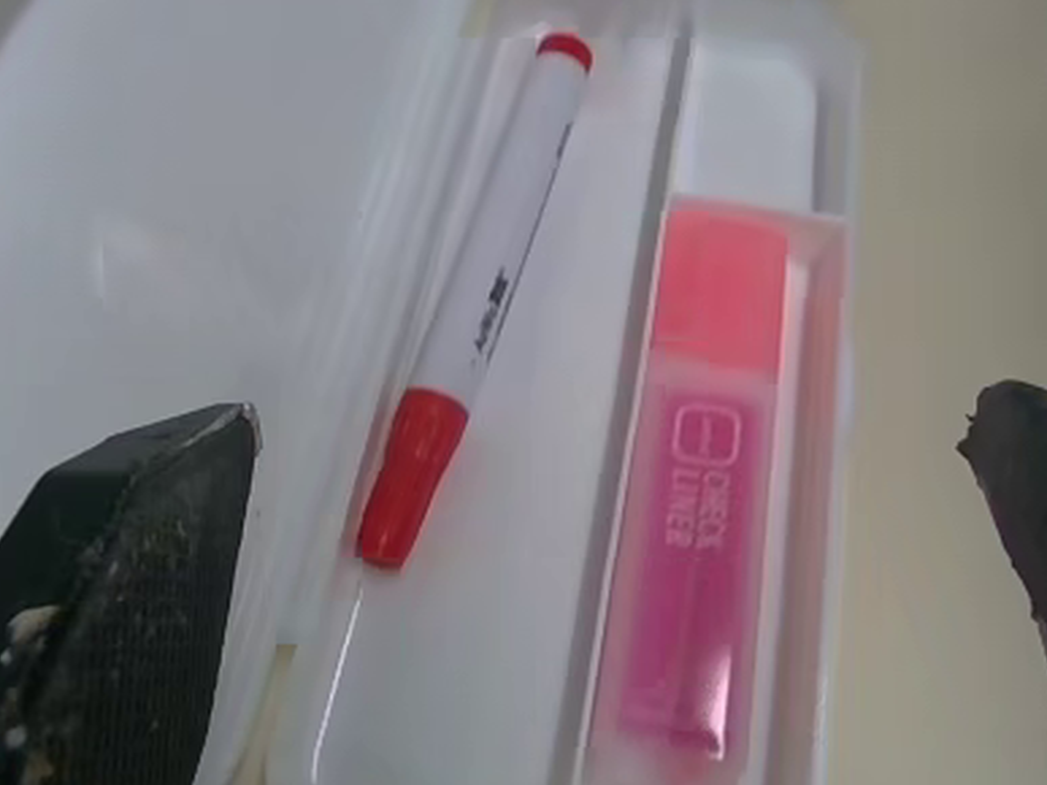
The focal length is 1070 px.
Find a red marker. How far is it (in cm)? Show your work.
Position in the image: (461, 342)
Edge pixels: (447, 290), (508, 313)
Span in pixels = √((508 - 447)² + (313 - 290)²) = 65 px
Actual span ≈ 1.3 cm
Depth = focal length × actual span / span in pixels = 1070 × 1.3 / 65 = 21.4 cm
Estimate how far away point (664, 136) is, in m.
0.24
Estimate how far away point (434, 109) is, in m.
0.24
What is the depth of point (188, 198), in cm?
18.4
